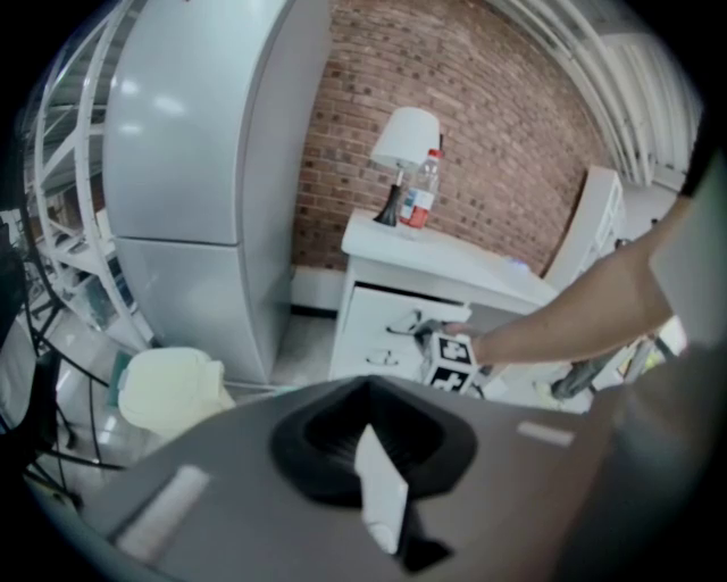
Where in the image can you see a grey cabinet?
[193,171]

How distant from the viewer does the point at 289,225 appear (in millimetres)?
689

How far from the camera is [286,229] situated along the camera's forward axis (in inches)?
25.88

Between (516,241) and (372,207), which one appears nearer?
(372,207)

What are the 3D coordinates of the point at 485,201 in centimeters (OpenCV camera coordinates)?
(70.1, -52.1, 80.8)

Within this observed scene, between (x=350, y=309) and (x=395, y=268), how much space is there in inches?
5.21

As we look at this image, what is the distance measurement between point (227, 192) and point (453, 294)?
0.511 metres

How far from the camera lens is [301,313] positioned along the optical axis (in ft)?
3.574

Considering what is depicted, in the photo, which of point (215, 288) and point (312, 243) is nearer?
point (215, 288)

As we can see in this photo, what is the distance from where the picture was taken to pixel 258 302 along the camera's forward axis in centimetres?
47.0

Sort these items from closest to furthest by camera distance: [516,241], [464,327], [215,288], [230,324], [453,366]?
[453,366] → [464,327] → [215,288] → [230,324] → [516,241]

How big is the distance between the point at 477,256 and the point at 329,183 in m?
0.710

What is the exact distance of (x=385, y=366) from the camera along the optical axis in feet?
1.858

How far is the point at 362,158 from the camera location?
0.669 m

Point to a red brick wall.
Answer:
(490, 125)

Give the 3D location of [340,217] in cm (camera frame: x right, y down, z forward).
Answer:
(-12.3, -37.1, 81.7)

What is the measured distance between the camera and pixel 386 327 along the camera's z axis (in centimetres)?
41.6

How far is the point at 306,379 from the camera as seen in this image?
0.759 meters

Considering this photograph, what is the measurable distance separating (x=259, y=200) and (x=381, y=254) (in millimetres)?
331
